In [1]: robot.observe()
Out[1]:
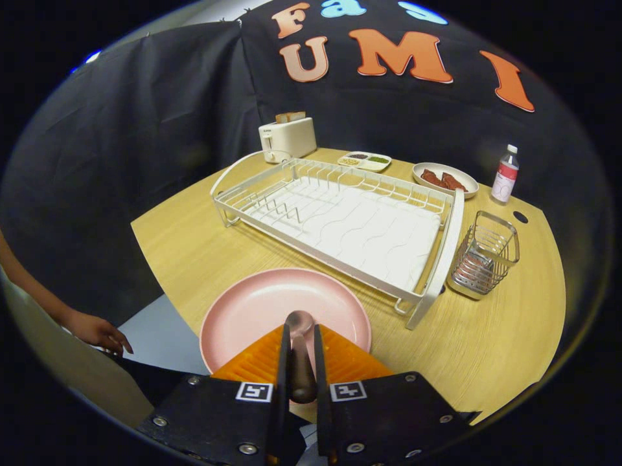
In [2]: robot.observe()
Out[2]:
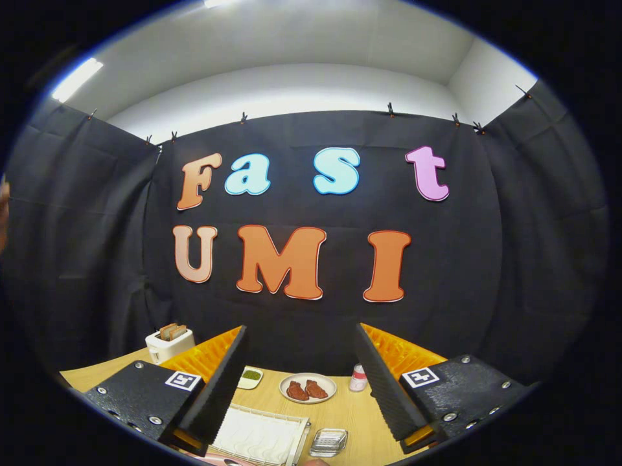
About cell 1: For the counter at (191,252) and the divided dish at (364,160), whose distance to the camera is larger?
The divided dish is further away.

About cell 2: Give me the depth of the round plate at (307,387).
It's about 53.0 centimetres away.

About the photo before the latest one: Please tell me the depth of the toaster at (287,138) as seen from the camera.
Looks like 60.9 centimetres.

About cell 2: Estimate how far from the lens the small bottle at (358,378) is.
Close to 50.4 centimetres.

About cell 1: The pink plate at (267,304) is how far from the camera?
Approximately 25.7 centimetres.

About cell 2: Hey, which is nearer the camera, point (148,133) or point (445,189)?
The nearer one is point (445,189).

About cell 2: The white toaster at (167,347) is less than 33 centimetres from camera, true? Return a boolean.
false

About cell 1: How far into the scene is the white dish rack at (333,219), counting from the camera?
Estimated at 39.6 centimetres.

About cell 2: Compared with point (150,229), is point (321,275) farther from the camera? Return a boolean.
false

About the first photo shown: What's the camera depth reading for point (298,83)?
About 74.3 centimetres.

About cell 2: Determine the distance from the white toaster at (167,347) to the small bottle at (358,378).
Roughly 64.2 centimetres.

